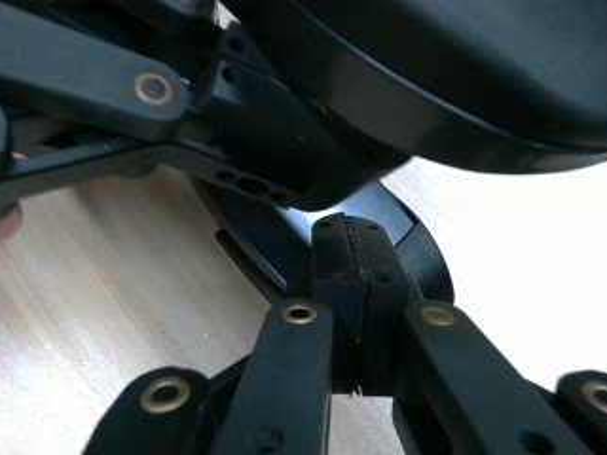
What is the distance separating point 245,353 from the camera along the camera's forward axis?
0.118 metres

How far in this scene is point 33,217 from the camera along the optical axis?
127 millimetres

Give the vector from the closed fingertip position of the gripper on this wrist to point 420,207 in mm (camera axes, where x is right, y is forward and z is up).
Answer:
(31, 31, 13)

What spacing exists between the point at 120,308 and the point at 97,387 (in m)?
0.022

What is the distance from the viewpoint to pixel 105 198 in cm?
13.2

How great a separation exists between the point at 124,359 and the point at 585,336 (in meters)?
0.141

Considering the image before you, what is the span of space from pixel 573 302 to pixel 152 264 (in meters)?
0.137

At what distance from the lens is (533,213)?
0.148 meters

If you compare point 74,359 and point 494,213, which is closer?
point 74,359

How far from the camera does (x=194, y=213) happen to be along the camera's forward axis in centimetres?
13.3

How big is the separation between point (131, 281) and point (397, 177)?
94 millimetres

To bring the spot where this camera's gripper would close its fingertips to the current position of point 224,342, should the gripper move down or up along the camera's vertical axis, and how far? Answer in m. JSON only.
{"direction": "down", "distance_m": 0.026}

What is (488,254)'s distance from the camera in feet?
0.455

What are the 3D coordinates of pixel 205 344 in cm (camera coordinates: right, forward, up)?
(-2.8, 11.7, -3.3)

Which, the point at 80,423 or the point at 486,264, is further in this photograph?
the point at 486,264

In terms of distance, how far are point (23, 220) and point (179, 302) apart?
0.179ft

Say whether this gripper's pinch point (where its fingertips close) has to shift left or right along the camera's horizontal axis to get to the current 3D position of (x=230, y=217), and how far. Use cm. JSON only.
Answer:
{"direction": "left", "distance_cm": 3.1}

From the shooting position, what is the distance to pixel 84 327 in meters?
0.116

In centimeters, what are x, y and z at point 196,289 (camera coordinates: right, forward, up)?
(-3.2, 12.3, -1.8)

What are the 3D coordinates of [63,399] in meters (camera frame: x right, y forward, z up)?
(-0.063, 0.108, -0.045)

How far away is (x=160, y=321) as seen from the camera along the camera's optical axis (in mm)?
118

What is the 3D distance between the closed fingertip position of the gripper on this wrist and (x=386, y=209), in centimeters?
2.1

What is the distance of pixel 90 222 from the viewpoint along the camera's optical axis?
0.128 metres

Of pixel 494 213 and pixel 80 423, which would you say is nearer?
pixel 80 423
